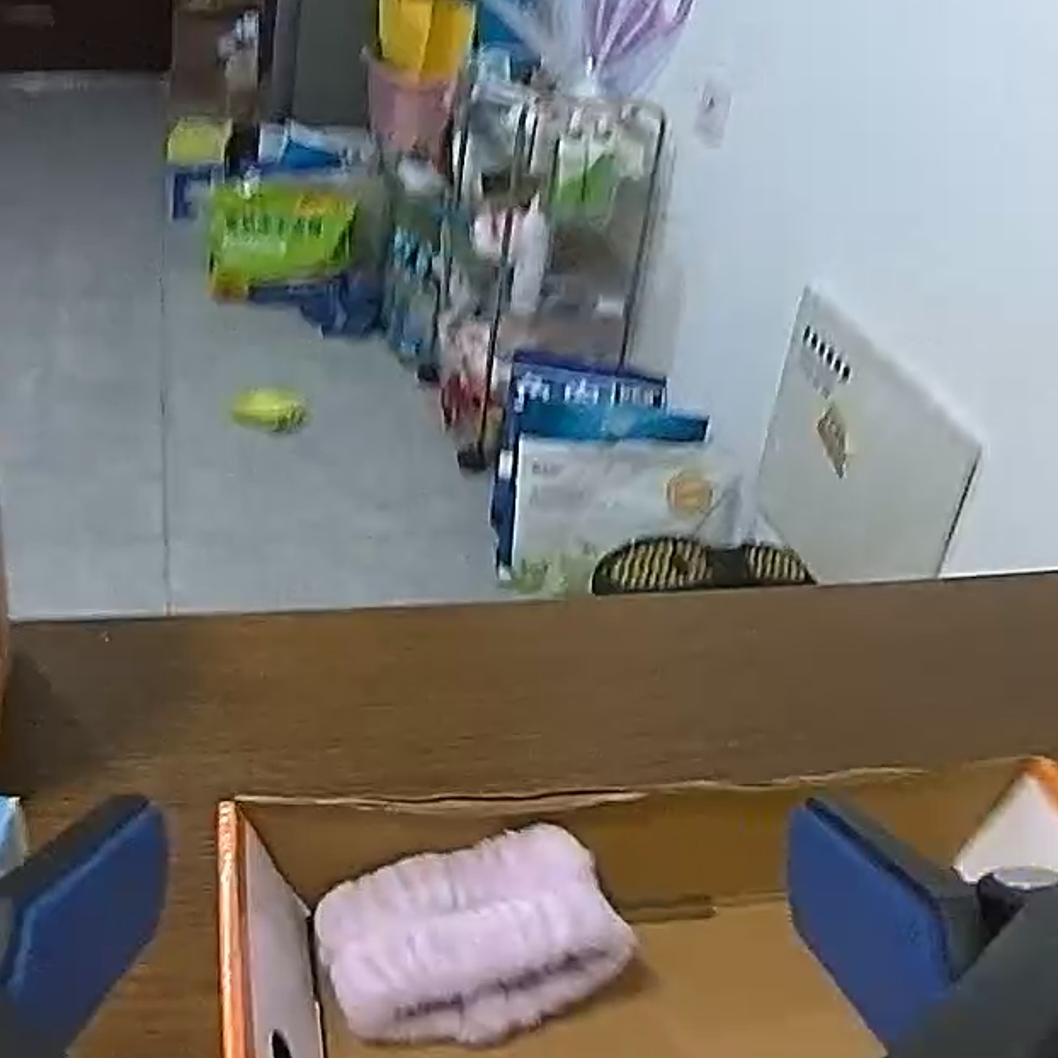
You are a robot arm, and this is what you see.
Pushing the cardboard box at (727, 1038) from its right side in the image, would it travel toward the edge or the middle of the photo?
The middle
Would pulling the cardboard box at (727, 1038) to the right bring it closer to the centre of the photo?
No
